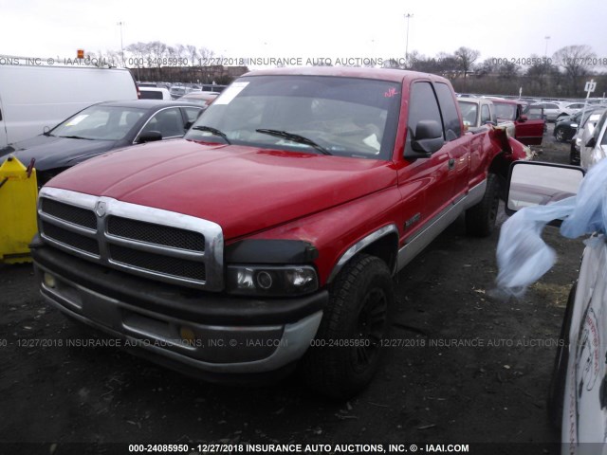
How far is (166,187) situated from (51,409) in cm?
152

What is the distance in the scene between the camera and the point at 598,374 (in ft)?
4.40

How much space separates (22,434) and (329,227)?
2019mm

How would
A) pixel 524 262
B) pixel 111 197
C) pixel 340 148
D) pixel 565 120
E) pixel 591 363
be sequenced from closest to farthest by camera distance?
pixel 591 363
pixel 524 262
pixel 111 197
pixel 340 148
pixel 565 120

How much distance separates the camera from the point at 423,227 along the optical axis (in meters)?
3.86

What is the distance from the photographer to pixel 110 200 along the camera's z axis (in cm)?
251

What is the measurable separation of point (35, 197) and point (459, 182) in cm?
431

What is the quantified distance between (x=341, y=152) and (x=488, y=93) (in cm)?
5352

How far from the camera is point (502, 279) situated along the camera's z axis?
6.58ft

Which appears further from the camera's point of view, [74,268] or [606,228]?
[74,268]

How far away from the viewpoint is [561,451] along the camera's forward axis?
172 centimetres

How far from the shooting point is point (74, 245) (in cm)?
279

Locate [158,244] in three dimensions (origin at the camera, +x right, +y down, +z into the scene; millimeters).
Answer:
(-708, 81, 2363)

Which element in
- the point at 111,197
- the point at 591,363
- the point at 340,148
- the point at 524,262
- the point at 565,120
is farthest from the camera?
the point at 565,120

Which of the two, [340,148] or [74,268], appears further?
[340,148]

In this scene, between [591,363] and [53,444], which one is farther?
[53,444]

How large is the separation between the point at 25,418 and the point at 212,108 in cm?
262

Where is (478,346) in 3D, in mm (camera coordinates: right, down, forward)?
(1318, 897, 3639)

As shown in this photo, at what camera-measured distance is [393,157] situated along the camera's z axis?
3.30 meters

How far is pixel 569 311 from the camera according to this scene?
2.53 m

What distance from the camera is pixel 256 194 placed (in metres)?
2.47

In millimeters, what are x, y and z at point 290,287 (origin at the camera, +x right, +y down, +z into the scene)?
(-61, 289, 2318)

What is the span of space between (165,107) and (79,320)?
205 inches
